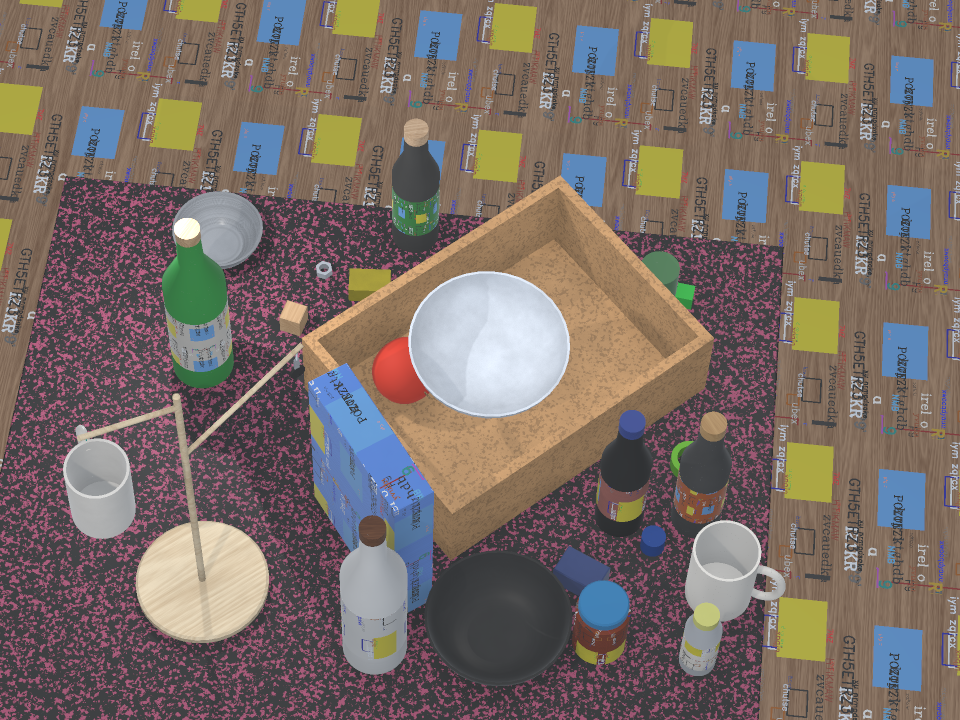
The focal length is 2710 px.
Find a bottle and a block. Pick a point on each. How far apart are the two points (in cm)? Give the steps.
Bottle: at (624, 478), depth ≈ 316.2 cm
Block: at (366, 282), depth ≈ 343.3 cm
Offset in the image plane ≈ 39.1 cm
Depth offset = 343.3 - 316.2 = 27.1 cm
Straight-line distance = sqrt(offset in the image plane^2 + depth offset^2) = sqrt(39.1^2 + 27.1^2) = 47.6 cm
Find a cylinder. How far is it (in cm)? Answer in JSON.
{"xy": [652, 540], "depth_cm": 325.4}
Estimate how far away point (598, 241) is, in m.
3.388
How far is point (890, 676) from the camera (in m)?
3.966
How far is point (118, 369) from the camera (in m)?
3.388
